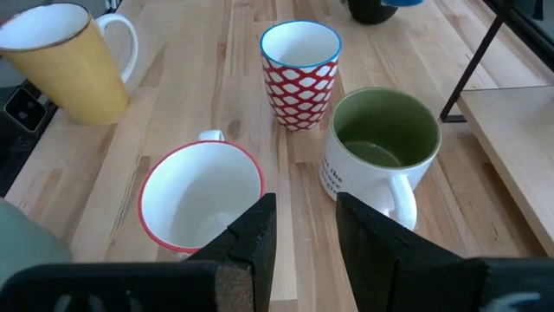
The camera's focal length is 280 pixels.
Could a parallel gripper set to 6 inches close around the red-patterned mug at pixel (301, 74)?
yes
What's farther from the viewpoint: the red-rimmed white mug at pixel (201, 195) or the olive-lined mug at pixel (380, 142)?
the olive-lined mug
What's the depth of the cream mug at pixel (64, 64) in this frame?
11.4 inches
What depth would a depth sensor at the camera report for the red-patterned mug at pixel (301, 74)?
10.6 inches
